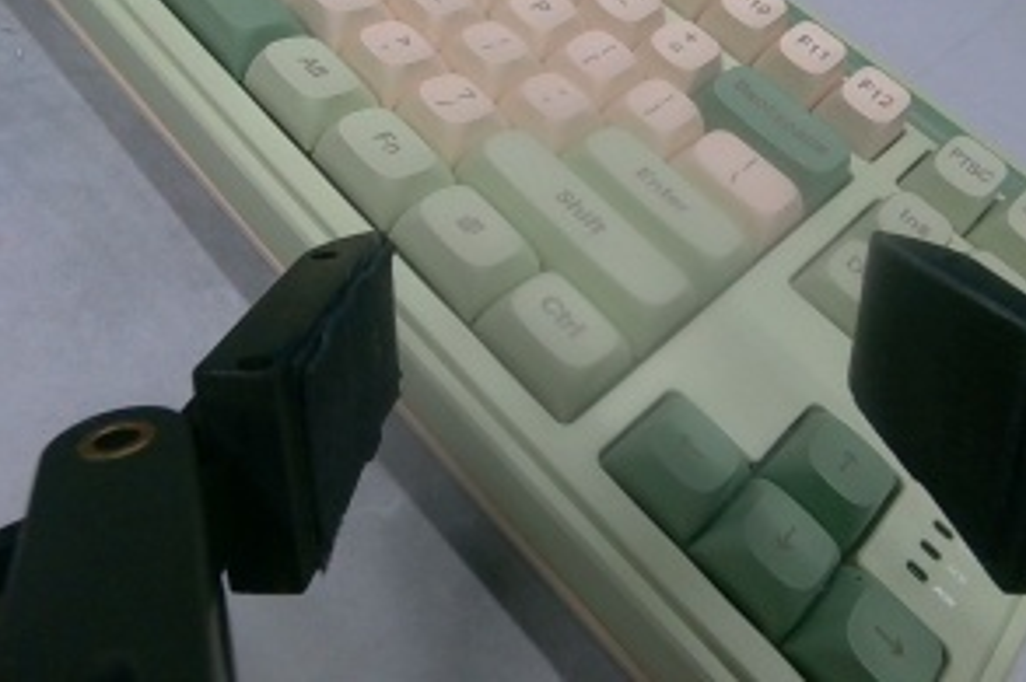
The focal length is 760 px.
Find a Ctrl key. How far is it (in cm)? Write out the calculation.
Location: (548, 334)
Opposite edges: (513, 295), (601, 390)
Apparent size = sqrt((601 - 513)^2 + (390 - 295)^2) = 129 px
Real size: about 2.1 cm
Distance = focal length * real size / apparent size = 760 * 2.1 / 129 = 12.4 cm
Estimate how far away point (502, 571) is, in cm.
12.8
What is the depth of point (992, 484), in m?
0.074
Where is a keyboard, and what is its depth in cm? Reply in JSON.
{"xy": [439, 54], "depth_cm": 16.6}
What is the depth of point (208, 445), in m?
0.068
